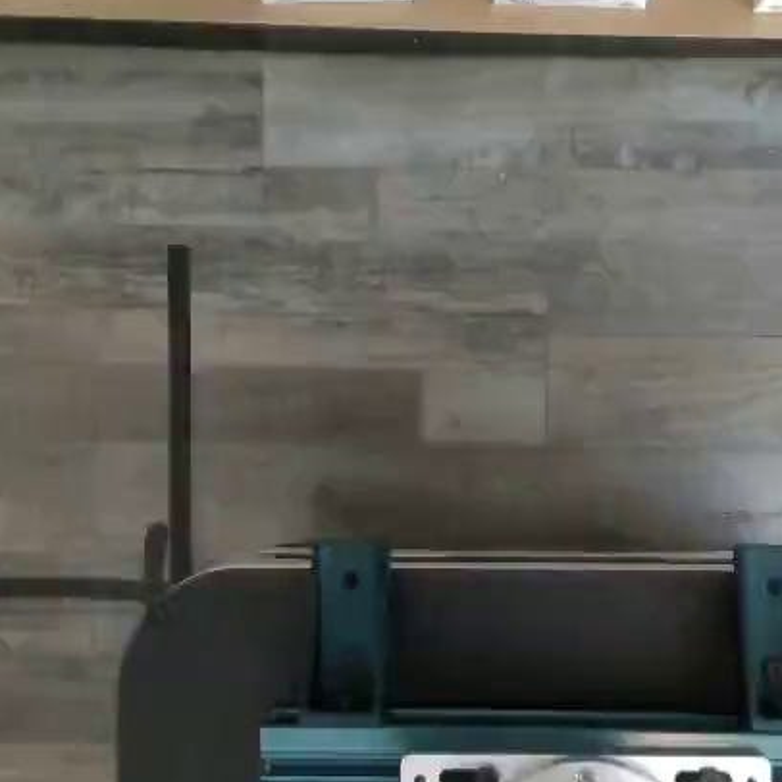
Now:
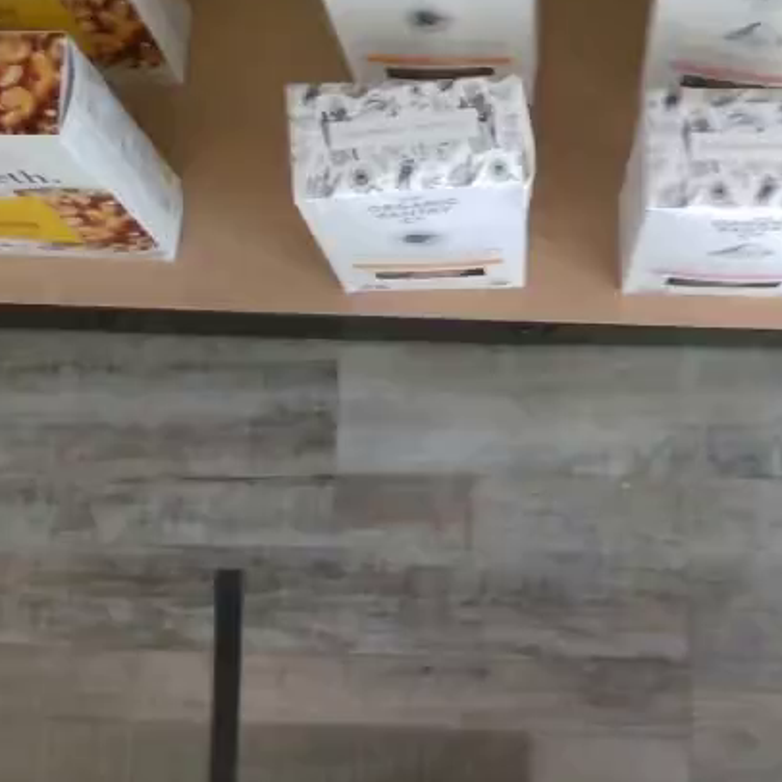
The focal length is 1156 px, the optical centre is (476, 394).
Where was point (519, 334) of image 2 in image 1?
[411, 44]
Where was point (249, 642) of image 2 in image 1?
[196, 304]
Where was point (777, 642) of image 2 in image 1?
[618, 298]
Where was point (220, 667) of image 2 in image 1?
[174, 322]
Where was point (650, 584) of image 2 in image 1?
[519, 255]
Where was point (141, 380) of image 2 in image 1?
[96, 87]
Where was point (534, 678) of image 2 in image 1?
[426, 329]
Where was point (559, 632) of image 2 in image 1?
[446, 293]
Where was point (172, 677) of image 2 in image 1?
[136, 329]
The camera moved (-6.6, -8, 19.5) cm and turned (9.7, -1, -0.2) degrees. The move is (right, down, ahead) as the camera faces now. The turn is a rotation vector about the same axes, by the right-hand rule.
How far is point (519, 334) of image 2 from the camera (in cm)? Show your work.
Match in image 1: (411, 44)
Lens distortion: small
Corrected for the turn = (411, 44) rotated by (-9.7, 1, 0.2) degrees = (434, 249)
Parallax in x = 434 - 519 = -85 px
Pixels from centre = 434 - 476 = -42 px
Depth = (focal length * move right - pixels from centre * move ahead) / parallax = (1156 * (-6.6) - (-42) * 19.5) / (-85) = (-7629.6 - (-819)) / (-85) = -6810.6 / (-85) = 80.1 cm
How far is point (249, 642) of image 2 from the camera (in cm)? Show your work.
Match in image 1: (196, 304)
Lens distortion: small
Corrected for the turn = (196, 304) rotated by (-9.7, 1, 0.2) degrees = (217, 499)
Parallax in y = 499 - 642 = -143 px
Pixels from centre = 499 - 394 = 105 px
Depth = (focal length * move down - pixels from centre * move ahead) / parallax = (1156 * (-8) - 105 * 19.5) / (-143) = (-9248 - 2047.5) / (-143) = -11295.5 / (-143) = 79.0 cm
